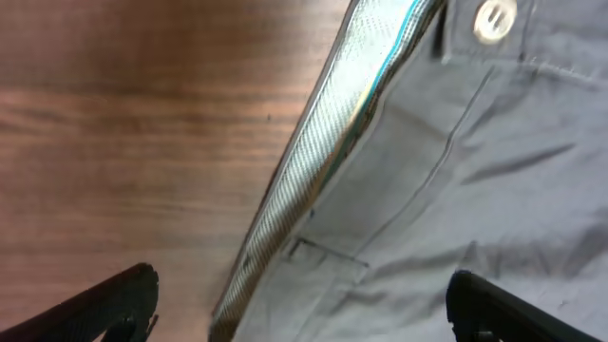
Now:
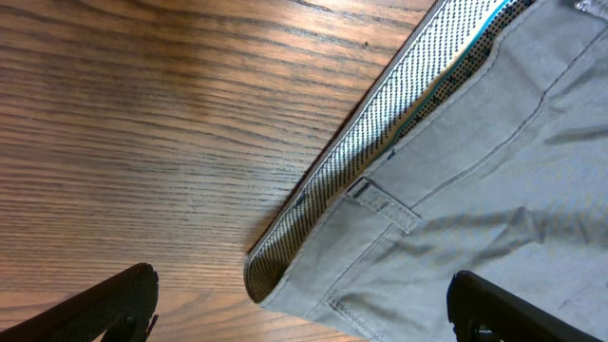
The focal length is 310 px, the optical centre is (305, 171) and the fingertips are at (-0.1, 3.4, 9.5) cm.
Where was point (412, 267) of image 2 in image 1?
[369, 316]
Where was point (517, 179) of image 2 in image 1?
[451, 218]
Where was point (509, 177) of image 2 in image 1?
[442, 217]
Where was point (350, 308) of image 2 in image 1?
out of view
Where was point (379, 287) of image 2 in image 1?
[341, 339]
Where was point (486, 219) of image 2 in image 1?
[437, 260]
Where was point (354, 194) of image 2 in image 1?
[288, 253]
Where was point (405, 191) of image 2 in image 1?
[340, 244]
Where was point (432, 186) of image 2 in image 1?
[366, 236]
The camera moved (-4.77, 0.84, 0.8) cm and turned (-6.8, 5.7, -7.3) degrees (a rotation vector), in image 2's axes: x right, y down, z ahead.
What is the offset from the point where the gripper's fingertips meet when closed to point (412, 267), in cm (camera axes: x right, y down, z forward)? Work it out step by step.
In image 1: (369, 316)
Lens distortion: small
With the camera's turn undone = (369, 316) rotated by (6.8, -5.7, 7.3) degrees = (320, 276)
Shift in x = 320 − 412 = -92 px
Pixels from centre = 320 − 305 = 15 px
Depth = (focal length × move right − pixels from centre × move ahead) ÷ shift = (310 × (-4.77) − 15 × 0.8) ÷ (-92) = (-1478.7 − 12) ÷ (-92) = -1490.7 ÷ (-92) = 16.2 cm
Right of the camera = (x − centre x) × depth ÷ focal length = (412 − 305) × 16.2 ÷ 310 = 5.6 cm
Down from the camera = (y − centre y) × depth ÷ focal length = (267 − 171) × 16.2 ÷ 310 = 5.0 cm
Offset = (right, down, depth) − fingertips = (5.6, 5.0, 16.2) − (-0.1, 3.4, 9.5) = (5.7, 1.6, 6.7) cm
Between the fingers? no
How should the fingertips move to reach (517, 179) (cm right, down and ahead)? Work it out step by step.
In image 1: (451, 218)
Lens distortion: small
With the camera's turn undone = (451, 218) rotated by (6.8, -5.7, 7.3) degrees = (409, 195)
Shift in x = 409 − 517 = -108 px
Pixels from centre = 409 − 305 = 104 px
Depth = (focal length × move right − pixels from centre × move ahead) ÷ shift = (310 × (-4.77) − 104 × 0.8) ÷ (-108) = (-1478.7 − 83.2) ÷ (-108) = -1561.9 ÷ (-108) = 14.5 cm
Right of the camera ≈ 10.1 cm
Down from the camera ≈ 0.3 cm
Offset = (right, down, depth) − fingertips = (10.1, 0.3, 14.5) − (-0.1, 3.4, 9.5) = (10.2, -3.1, 5.0) cm
Between the fingers? no
